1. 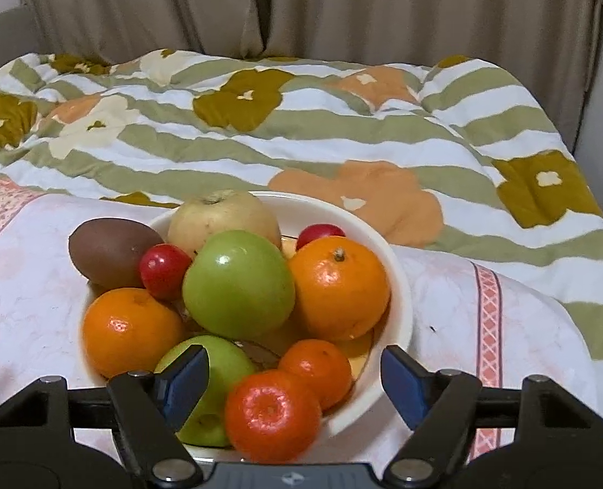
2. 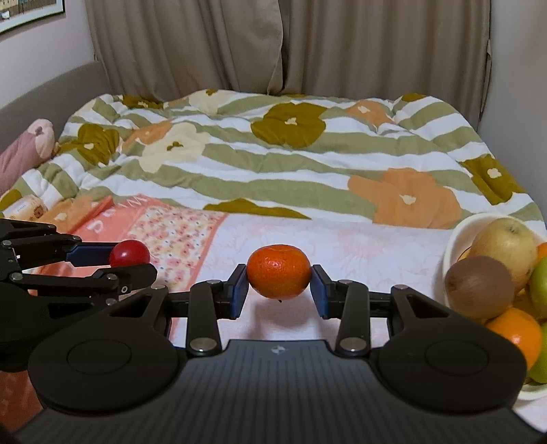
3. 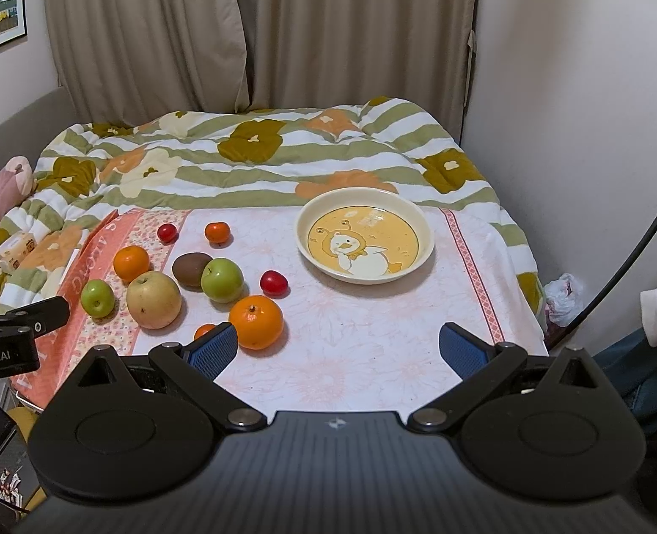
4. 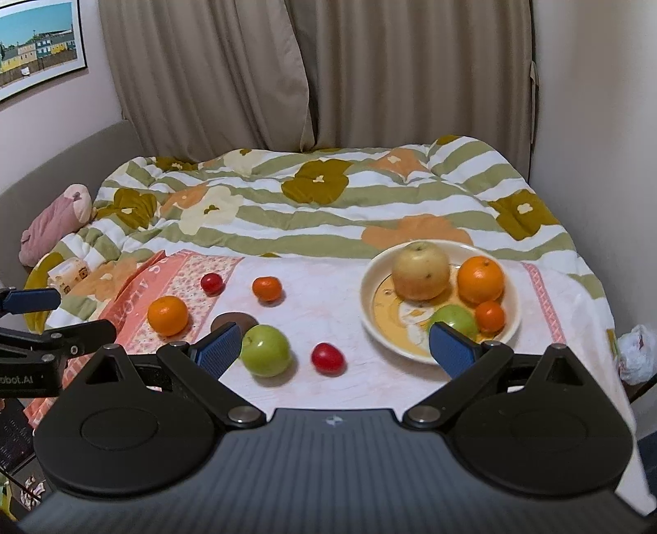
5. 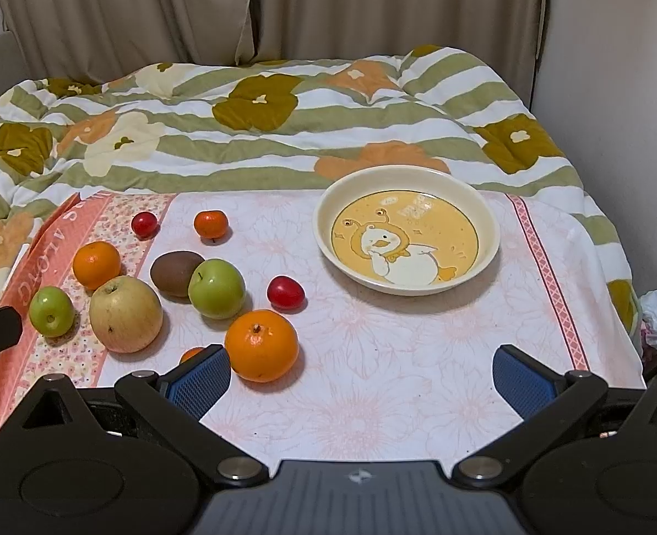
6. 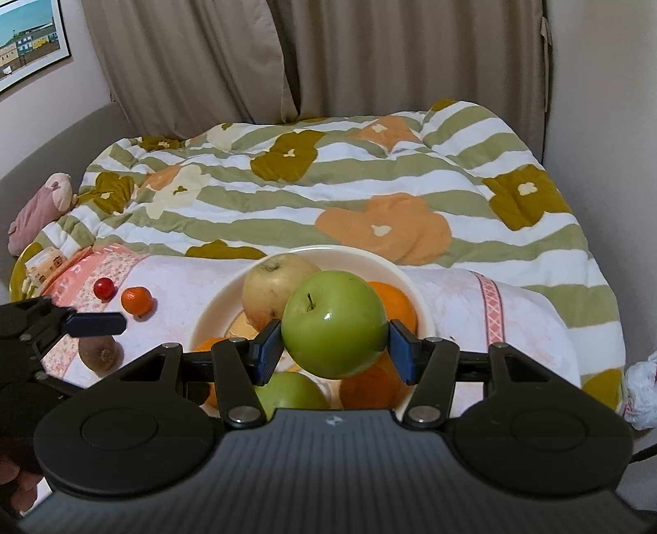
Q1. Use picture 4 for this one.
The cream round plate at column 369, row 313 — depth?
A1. 34.5 cm.

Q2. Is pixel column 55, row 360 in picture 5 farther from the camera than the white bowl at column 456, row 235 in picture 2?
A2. Yes.

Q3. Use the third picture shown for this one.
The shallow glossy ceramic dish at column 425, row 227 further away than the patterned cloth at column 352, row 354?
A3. Yes.

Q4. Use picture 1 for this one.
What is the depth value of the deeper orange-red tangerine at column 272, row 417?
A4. 14.4 cm.

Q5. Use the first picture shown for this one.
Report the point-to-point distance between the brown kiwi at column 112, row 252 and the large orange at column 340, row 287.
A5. 13.0 cm.

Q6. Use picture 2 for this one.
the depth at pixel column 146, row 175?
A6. 68.6 cm.

